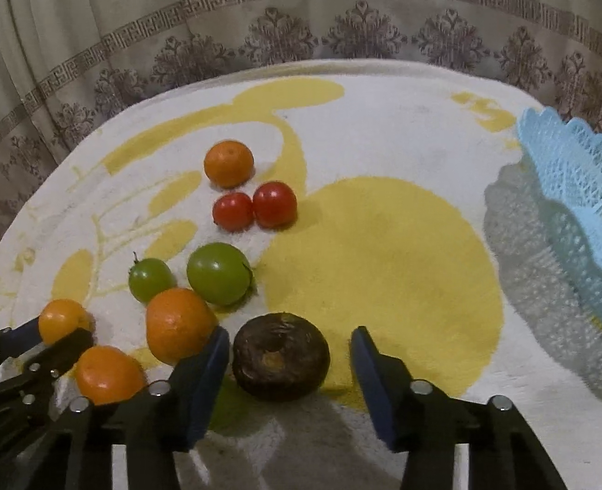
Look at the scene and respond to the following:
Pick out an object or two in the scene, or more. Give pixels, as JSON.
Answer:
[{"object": "basket", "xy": [592, 217]}]

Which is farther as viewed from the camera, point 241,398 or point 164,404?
point 241,398

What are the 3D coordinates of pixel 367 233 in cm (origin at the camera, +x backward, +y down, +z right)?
(-17.1, -0.7, 4.1)

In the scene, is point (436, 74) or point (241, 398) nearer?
point (241, 398)

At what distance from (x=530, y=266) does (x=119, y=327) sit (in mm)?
261

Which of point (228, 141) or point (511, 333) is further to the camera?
point (228, 141)

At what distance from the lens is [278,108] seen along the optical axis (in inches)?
11.82

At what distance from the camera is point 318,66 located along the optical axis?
37.4 cm

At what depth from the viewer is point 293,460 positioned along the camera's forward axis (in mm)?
98

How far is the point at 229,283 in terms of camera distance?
13.8 cm

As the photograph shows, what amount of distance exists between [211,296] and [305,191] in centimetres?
10.4

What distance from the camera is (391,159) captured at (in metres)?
0.21

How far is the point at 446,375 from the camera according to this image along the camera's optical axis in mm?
109

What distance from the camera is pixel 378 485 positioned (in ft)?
0.28

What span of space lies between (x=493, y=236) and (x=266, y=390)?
158 millimetres

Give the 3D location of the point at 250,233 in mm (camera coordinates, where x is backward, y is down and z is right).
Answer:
(-187, -8, -33)

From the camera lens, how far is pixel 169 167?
0.26 metres

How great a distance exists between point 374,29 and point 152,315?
51.5 centimetres
